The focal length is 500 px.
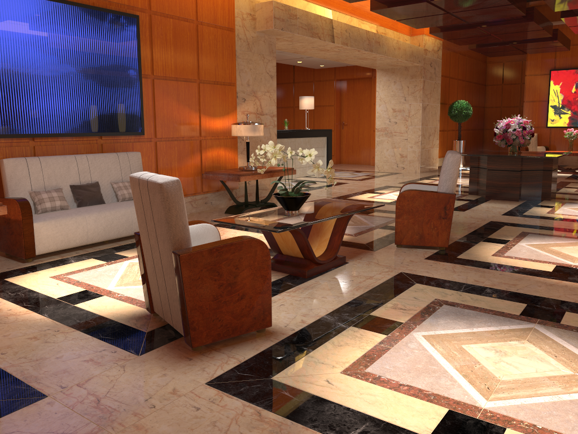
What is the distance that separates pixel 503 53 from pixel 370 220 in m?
10.5

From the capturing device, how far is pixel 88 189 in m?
5.37

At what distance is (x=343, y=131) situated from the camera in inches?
638

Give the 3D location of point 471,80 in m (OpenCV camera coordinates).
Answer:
(6.17, -3.94, 16.94)

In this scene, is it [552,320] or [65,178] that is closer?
[552,320]

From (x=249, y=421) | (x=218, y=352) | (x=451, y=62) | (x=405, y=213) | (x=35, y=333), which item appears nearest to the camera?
(x=249, y=421)

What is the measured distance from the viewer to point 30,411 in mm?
2193

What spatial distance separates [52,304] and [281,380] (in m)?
1.94

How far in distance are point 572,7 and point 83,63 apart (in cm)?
822

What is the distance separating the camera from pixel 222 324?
2.79 meters

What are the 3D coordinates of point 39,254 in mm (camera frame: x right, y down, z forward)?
(-2333, 539, 4681)

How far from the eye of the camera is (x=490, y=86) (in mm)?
18308

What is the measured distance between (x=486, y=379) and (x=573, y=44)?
50.4ft

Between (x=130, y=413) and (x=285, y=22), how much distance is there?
6.99 m

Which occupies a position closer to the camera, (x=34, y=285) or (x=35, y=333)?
(x=35, y=333)

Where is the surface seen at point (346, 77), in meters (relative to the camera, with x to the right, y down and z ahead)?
(1.78, -3.70, 15.51)

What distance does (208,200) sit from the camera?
746 centimetres

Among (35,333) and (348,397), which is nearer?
(348,397)

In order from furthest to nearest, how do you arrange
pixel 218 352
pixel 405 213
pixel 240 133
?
pixel 240 133, pixel 405 213, pixel 218 352

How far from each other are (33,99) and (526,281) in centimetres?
498

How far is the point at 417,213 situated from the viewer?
4.94m

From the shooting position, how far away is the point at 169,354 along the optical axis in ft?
8.97

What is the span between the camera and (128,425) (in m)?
2.08
